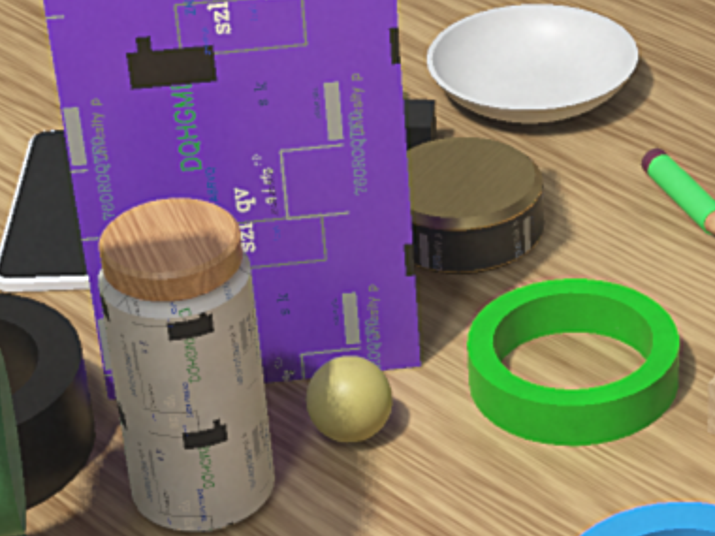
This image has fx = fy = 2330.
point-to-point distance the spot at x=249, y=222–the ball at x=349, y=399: 93 millimeters
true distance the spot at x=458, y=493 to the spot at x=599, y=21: 397 millimeters
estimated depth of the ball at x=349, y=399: 1057 millimeters
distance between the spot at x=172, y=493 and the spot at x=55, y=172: 311 millimeters
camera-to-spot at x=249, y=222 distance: 1071 millimeters
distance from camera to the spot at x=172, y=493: 1020 millimeters
